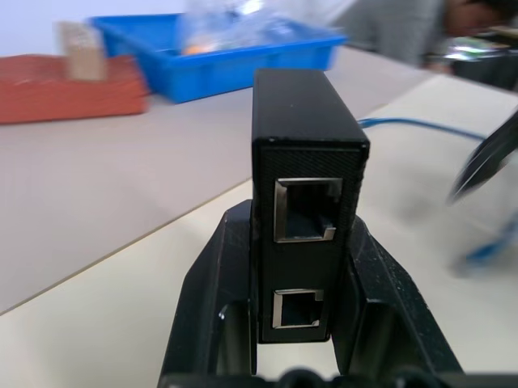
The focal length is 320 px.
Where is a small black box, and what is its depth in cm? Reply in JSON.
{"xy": [310, 145], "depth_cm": 5.7}
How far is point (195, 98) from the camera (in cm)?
40.8
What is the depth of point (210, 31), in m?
0.456
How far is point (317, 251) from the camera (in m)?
0.065
